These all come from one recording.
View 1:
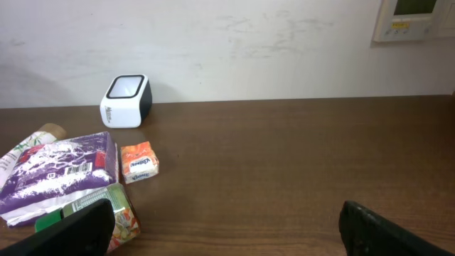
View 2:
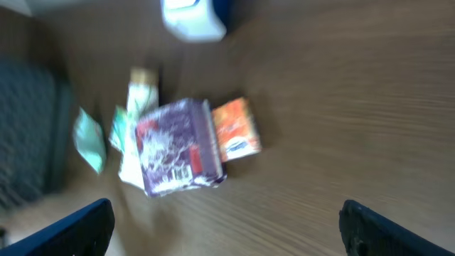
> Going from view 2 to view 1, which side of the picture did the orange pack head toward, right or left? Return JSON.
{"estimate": "left"}
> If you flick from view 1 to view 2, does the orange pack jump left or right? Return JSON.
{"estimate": "right"}
